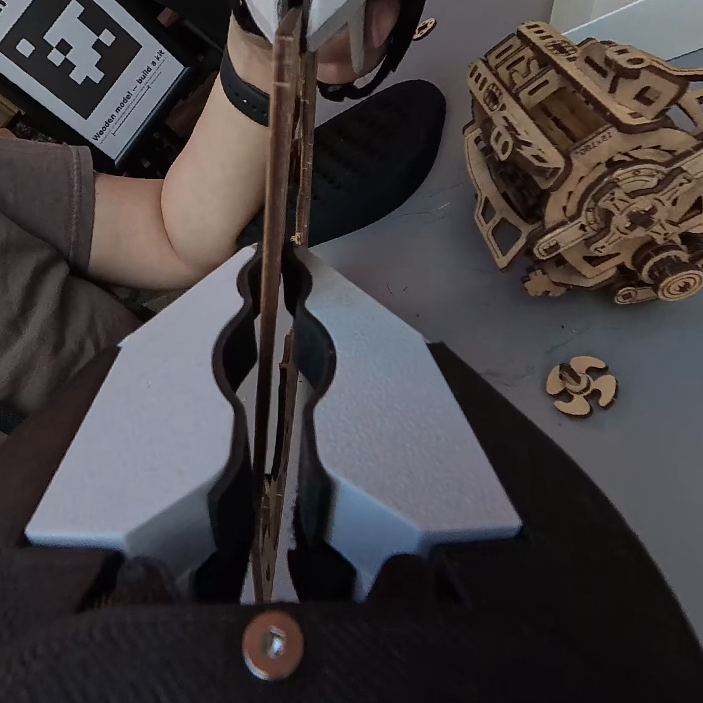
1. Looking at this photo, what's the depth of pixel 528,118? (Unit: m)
0.157 meters
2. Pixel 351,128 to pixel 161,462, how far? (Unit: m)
0.346 meters
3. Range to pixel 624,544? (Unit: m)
0.072 meters
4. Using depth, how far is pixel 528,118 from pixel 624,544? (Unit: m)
0.129 meters
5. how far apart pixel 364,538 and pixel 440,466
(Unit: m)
0.015 meters
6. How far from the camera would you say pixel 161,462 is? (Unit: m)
0.072 meters
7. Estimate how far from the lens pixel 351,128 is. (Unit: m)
0.365 meters
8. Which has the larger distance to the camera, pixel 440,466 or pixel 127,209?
pixel 127,209
